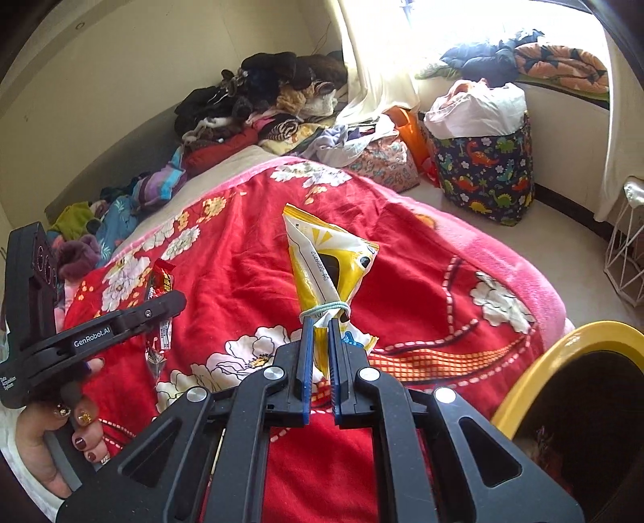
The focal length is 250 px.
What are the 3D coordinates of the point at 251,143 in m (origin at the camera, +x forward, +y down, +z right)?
(1.468, -0.809, -0.462)

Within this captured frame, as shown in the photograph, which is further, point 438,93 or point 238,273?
point 438,93

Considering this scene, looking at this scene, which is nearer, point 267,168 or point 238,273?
point 238,273

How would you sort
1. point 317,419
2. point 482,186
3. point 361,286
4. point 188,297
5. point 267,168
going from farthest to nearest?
1. point 482,186
2. point 267,168
3. point 188,297
4. point 361,286
5. point 317,419

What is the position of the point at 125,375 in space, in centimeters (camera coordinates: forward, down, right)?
(23.3, 15.3, -26.7)

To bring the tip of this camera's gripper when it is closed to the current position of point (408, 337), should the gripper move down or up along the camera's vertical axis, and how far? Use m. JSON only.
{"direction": "down", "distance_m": 0.027}

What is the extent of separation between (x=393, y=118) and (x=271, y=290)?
56.75 inches

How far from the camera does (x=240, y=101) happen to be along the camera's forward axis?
1331 millimetres

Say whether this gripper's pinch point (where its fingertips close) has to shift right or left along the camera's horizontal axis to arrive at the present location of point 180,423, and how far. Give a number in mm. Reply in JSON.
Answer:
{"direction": "left", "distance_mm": 43}

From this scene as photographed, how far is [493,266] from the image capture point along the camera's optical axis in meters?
0.22

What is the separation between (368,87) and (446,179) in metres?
0.82

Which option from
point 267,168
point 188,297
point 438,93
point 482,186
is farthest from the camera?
point 438,93

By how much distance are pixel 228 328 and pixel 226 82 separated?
207.9cm

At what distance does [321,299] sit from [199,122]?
175.1 cm

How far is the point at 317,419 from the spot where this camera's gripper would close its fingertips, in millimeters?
85

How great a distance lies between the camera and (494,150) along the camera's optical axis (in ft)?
2.34

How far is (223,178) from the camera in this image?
957 mm

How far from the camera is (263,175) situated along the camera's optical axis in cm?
62.3

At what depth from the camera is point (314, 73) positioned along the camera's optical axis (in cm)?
134.3

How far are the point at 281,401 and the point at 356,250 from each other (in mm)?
110

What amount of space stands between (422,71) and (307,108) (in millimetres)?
825

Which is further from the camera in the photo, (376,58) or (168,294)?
(376,58)

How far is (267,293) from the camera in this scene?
275 mm

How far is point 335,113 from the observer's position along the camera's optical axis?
1.46 metres

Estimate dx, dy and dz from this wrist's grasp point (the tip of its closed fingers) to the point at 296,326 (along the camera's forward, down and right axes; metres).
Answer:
(0.106, 0.024, -0.025)

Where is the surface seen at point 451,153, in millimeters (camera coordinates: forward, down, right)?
(906, -490, 578)

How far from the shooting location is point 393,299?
0.741 ft
